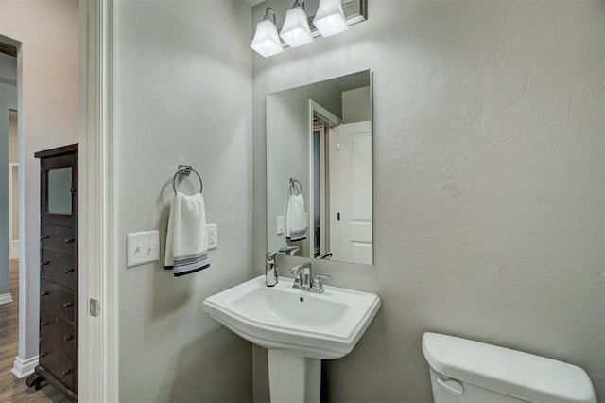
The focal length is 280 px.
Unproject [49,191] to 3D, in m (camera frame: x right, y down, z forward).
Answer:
(-1.49, -0.06, 1.63)

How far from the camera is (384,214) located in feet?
4.01

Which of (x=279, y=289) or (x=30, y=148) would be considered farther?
(x=30, y=148)

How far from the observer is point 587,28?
2.96ft

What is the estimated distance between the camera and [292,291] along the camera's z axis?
1306mm

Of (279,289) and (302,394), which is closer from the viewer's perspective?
(302,394)

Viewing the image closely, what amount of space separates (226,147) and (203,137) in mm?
143

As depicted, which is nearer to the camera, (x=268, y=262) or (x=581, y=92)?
(x=581, y=92)

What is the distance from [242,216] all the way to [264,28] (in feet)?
3.15

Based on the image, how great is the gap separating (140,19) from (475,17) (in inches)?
50.3

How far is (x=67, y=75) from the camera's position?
2.13 m

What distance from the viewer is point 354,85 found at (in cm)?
128

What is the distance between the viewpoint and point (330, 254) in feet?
4.53

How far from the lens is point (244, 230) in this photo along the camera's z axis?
1541 mm

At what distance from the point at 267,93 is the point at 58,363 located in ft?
6.38

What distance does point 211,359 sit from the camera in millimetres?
1349

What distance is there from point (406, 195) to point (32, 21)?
9.09ft

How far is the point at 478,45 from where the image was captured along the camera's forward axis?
1.05 metres

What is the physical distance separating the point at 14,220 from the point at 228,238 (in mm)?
5244

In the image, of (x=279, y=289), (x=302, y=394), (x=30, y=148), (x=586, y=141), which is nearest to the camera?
(x=586, y=141)

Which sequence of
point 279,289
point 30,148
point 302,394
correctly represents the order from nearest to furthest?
point 302,394, point 279,289, point 30,148

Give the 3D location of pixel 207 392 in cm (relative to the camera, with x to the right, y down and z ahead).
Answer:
(-45, 91, 132)

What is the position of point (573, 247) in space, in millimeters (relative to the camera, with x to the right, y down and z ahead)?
(901, 152, 917)
